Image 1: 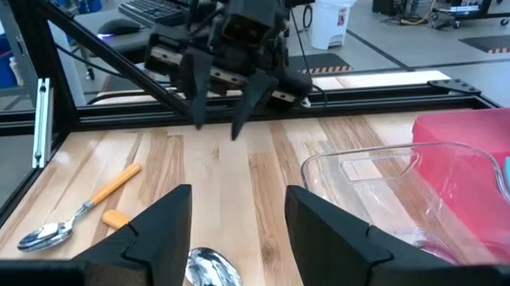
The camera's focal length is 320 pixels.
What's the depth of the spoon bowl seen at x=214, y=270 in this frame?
~0.319 m
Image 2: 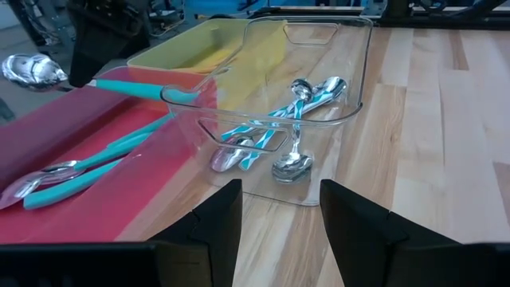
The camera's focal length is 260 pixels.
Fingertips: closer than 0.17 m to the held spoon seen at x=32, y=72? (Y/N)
N
